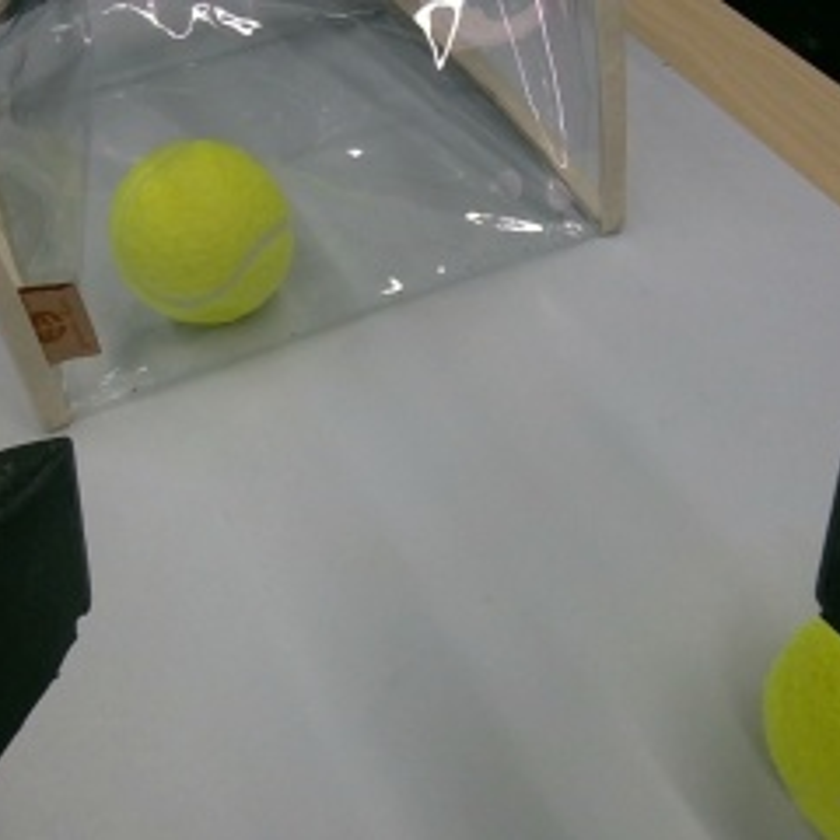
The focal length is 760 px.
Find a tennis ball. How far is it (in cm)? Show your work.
Pixel: (201, 211)
Endpoints: (110, 232), (292, 232)
Apparent span = 292 - 110 = 182 px
Real span ≈ 6.2 cm
Depth = focal length * real span / apparent span = 760 * 6.2 / 182 = 25.9 cm
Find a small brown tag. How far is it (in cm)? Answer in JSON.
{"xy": [50, 302], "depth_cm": 24.3}
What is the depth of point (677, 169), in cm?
35.0
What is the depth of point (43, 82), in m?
0.377
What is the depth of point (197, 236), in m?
0.254
